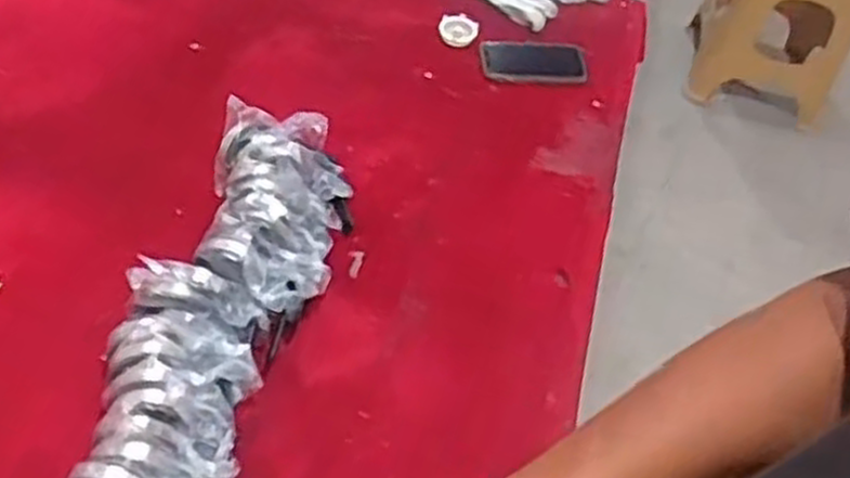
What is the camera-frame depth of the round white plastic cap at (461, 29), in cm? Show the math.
Edge pixels: (437, 29), (479, 29)
Real span across the line of sight ≈ 6.1 cm
Span in pixels = 479 − 437 = 42 px
Focal length ≈ 860 px
Distance from the camera = focal length × real span ÷ span in pixels = 860 × 6.1 ÷ 42 = 124.9 cm
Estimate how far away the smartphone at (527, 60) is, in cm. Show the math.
Edge pixels: (480, 61), (586, 64)
Real span across the line of sight ≈ 14.8 cm
Span in pixels = √((586 − 480)² + (64 − 61)²) = 106 px
Distance from the camera = focal length × real span ÷ span in pixels = 860 × 14.8 ÷ 106 = 120.1 cm
